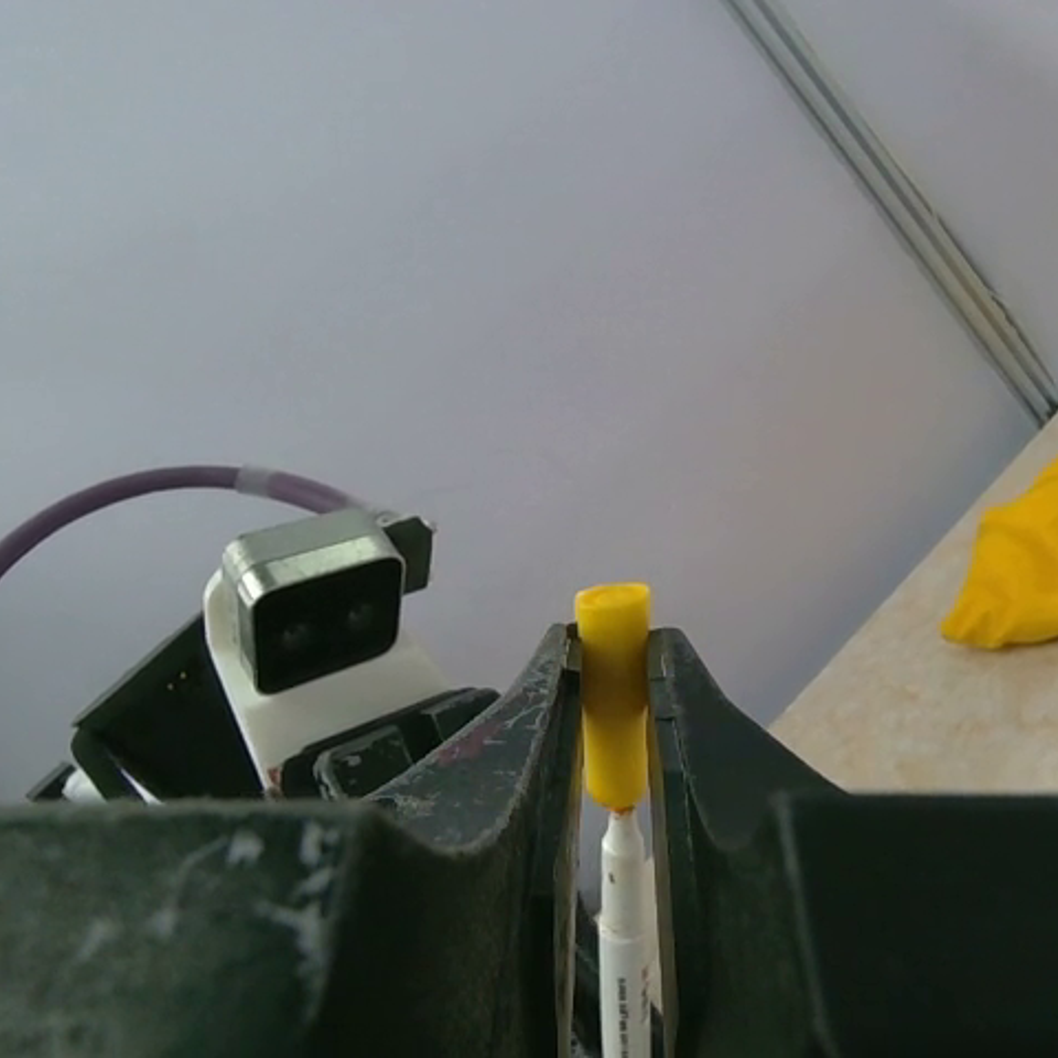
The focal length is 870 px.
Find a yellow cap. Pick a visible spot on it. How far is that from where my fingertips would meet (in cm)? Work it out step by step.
Where the fingertips would meet: at (623, 653), depth ~ 14.9 cm
Yellow cap: at (613, 611), depth ~ 14.0 cm
Forward = object depth - fingertip depth = 14.0 - 14.9 = -0.9 cm
Right of the fingertips ~ -0.1 cm
Down from the fingertips ~ -0.8 cm
Straight-line distance = sqrt(forward**2 + right**2 + down**2) = sqrt((-0.9)**2 + (-0.1)**2 + (-0.8)**2) = 1.2 cm
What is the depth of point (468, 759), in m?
0.092
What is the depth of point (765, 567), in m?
0.879
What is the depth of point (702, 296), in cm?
85.4
